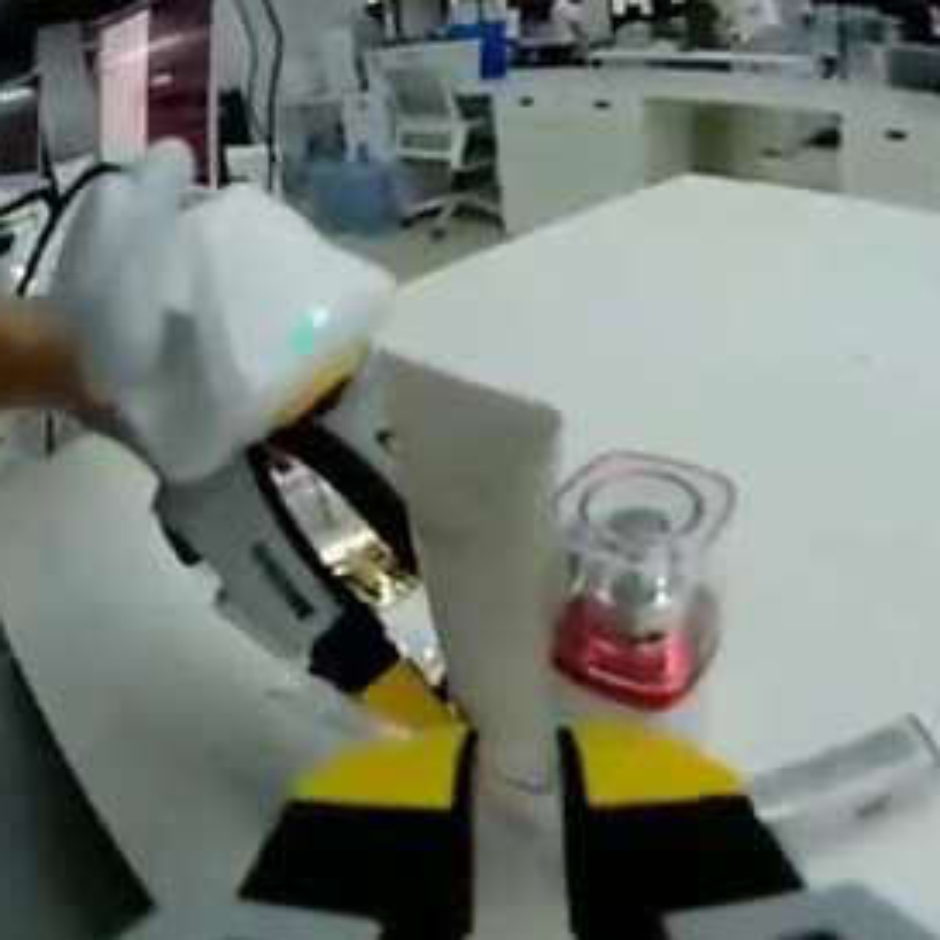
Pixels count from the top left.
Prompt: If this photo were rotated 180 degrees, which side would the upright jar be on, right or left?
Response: Left

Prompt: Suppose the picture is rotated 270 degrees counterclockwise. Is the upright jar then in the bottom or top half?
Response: Bottom

